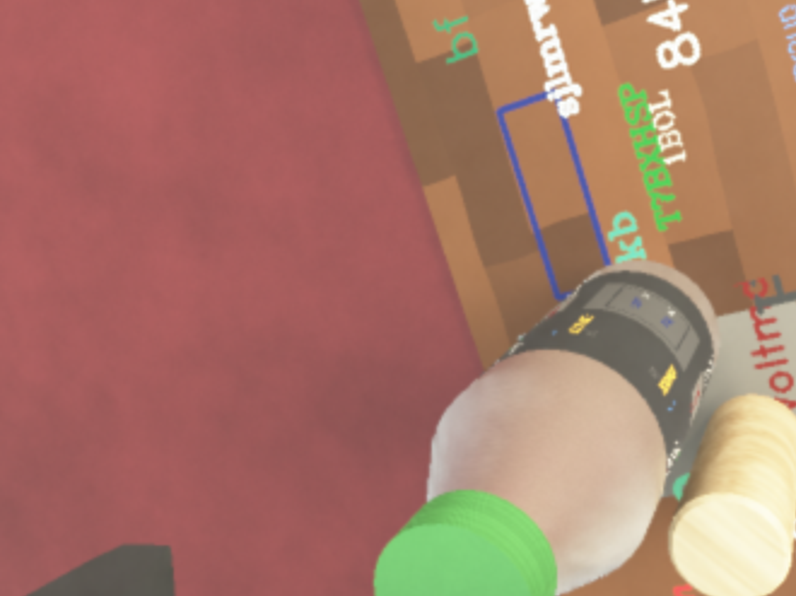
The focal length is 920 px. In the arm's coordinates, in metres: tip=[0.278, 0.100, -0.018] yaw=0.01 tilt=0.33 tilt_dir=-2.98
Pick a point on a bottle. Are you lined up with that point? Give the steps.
Bottle: at (548, 466)
Spot straight below the gripper: (515, 571)
Offset right in the picture ≈ -0.003 m
Offset up in the picture ≈ 0.006 m
Picture right, in the arm's axes = (cos(yaw), sin(yaw)) = (cos(0.01), sin(0.01)) = (1.000, 0.010)
Picture up, in the arm's axes = (-sin(yaw), cos(yaw)) = (-0.010, 1.000)
Move = offset right * picture right + offset up * picture up = -0.003 * (1.000, 0.010) + 0.006 * (-0.010, 1.000) = (-0.003, 0.006) m
Target = tip + move = (0.278, 0.100) + (-0.003, 0.006) = (0.275, 0.106) m
Length of the move = sqrt((-0.003)^2 + 0.006^2) = 0.007 m
Lined up (within 0.02 m)? 0.007 < 0.02, so yes
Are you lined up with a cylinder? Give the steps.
Cylinder: at (739, 500)
Spot straight below the gripper: (515, 571)
Offset right in the picture ≈ 0.030 m
Offset up in the picture ≈ -0.024 m, after correcting for the viewing angle (in raw pixels, the point is above the landing spot)
Picture right, in the arm's axes = (cos(yaw), sin(yaw)) = (cos(0.01), sin(0.01)) = (1.000, 0.010)
Picture up, in the arm's axes = (-sin(yaw), cos(yaw)) = (-0.010, 1.000)
Move = offset right * picture right + offset up * picture up = 0.030 * (1.000, 0.010) + (-0.024) * (-0.010, 1.000) = (0.030, -0.024) m
Target = tip + move = (0.278, 0.100) + (0.030, -0.024) = (0.308, 0.076) m
Length of the move = sqrt(0.030^2 + (-0.024)^2) = 0.038 m
Lined up (within 0.02 m)? 0.038 >= 0.02, so no
